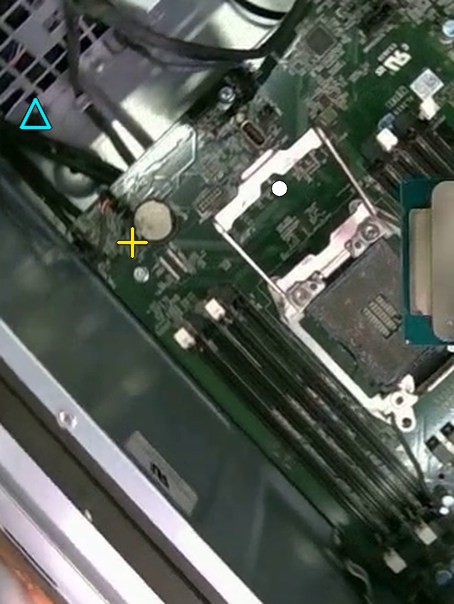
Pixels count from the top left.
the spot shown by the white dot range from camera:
11.4 inches.
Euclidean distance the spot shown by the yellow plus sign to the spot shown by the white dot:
3.1 inches.
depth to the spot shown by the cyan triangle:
12.4 inches.
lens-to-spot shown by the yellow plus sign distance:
11.8 inches.
